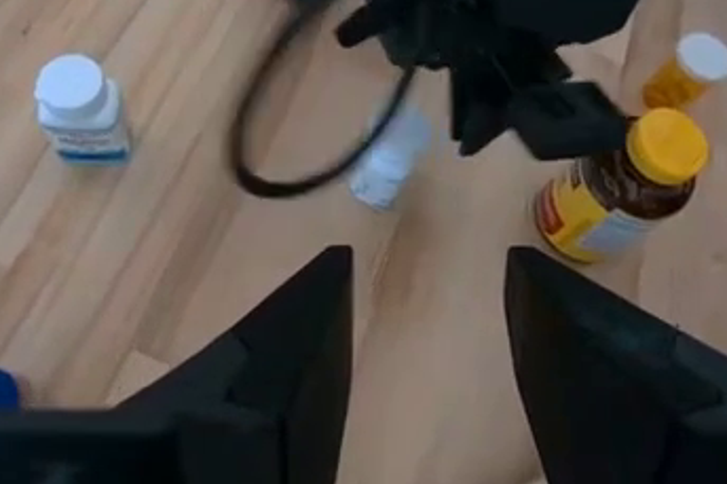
Q1. Looking at the front of a transparency of this image, is the small bottle at (698, 66) on the left or right of the white bottle at (79, 96)?
A1. Right

Q2. In a right-to-left scan of the image, is the small bottle at (698, 66) met before or after the midpoint?
A2. Before

